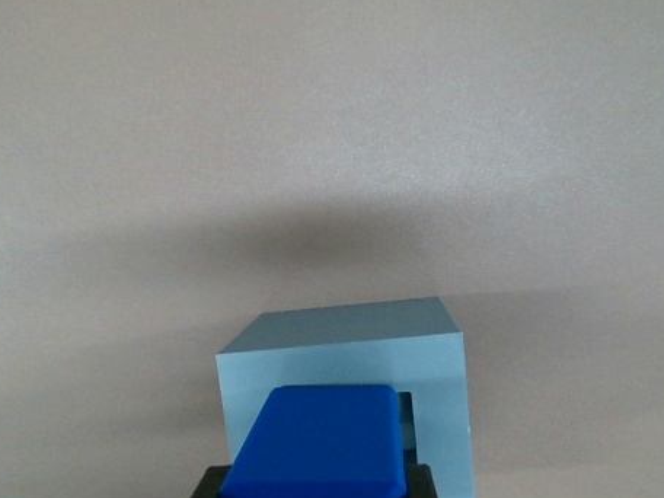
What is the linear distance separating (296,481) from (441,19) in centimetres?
22.3

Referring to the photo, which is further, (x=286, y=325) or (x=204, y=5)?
(x=204, y=5)

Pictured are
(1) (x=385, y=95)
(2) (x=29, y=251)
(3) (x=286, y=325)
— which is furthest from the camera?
(2) (x=29, y=251)

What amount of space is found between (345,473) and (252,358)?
0.080 meters

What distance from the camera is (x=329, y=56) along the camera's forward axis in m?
0.276

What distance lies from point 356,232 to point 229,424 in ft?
0.375

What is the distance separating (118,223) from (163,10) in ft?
0.348

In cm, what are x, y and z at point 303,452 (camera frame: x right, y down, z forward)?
(-0.8, 5.6, 15.3)

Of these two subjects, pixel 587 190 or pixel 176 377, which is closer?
pixel 587 190

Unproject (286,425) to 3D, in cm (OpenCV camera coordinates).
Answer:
(-1.4, 5.5, 17.0)

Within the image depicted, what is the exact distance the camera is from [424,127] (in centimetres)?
27.5

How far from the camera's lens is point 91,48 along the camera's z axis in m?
0.286

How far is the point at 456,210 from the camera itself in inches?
10.88

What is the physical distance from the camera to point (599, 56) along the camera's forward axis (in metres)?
0.266

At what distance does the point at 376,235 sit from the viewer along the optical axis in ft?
0.920

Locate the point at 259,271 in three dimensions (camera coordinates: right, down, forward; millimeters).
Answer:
(-36, 12, 287)

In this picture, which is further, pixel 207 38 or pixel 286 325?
pixel 207 38

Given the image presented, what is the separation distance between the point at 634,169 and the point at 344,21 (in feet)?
0.516

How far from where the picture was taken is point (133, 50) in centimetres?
28.4

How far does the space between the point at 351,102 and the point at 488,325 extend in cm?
13.0

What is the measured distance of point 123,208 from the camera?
290mm

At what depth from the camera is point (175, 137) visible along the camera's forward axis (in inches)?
11.24

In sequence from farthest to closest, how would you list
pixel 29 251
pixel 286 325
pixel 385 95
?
pixel 29 251 > pixel 385 95 > pixel 286 325
